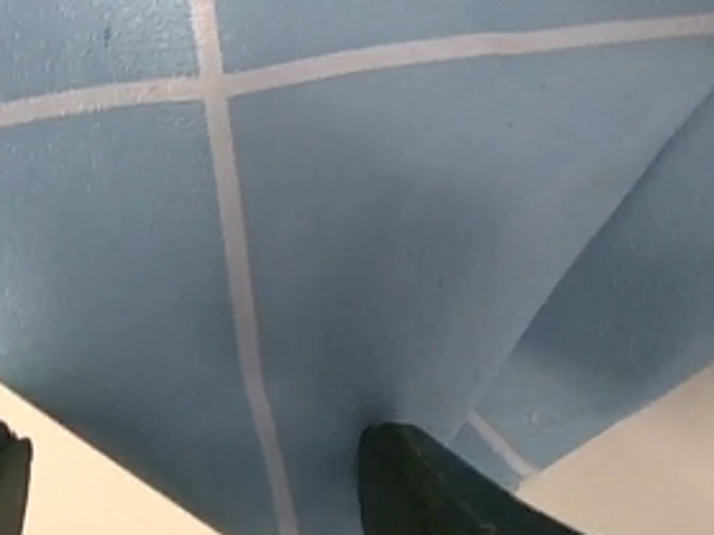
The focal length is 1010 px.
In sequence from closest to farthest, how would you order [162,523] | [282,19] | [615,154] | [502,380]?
[282,19] < [615,154] < [502,380] < [162,523]

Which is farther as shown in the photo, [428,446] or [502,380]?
[502,380]

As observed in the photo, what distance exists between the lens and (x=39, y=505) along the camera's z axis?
0.239 metres

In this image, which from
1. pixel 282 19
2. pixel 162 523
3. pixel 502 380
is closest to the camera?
pixel 282 19

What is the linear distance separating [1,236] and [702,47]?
0.093m

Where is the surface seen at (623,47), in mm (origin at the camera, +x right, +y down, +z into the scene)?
(33, -27, 132)

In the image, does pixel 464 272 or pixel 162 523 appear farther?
pixel 162 523

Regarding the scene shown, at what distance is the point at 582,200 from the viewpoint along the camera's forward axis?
143mm

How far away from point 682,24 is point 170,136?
65mm

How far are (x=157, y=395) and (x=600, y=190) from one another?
0.068m

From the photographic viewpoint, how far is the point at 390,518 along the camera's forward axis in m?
0.131

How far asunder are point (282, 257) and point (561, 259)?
4.1cm

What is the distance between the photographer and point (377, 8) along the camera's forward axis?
0.400 ft

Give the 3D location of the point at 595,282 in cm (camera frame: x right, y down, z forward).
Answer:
(3.6, 0.3, 16.0)

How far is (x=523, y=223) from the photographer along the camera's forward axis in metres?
0.142

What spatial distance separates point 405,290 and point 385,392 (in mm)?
17

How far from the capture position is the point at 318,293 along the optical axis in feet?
0.455

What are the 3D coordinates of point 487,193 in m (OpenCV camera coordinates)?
(0.017, -0.010, 0.137)

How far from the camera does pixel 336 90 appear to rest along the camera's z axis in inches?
4.95

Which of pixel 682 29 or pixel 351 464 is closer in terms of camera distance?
pixel 682 29

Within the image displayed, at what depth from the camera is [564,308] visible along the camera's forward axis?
0.163 metres

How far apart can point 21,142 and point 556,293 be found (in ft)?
0.280

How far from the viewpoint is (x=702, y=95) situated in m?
0.140
